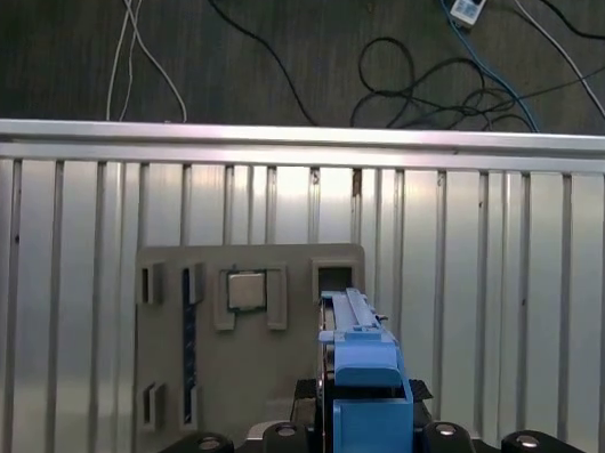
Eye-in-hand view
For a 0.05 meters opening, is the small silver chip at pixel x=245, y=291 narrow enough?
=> yes
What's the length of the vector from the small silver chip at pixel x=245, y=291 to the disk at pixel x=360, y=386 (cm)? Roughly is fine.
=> They're about 30 centimeters apart.
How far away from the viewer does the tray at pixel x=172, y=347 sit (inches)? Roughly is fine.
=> That's 16 inches.
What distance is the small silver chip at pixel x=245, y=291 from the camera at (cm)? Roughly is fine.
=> 41 centimeters or so.
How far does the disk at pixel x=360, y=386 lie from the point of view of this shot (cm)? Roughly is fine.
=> Looks like 12 centimeters.
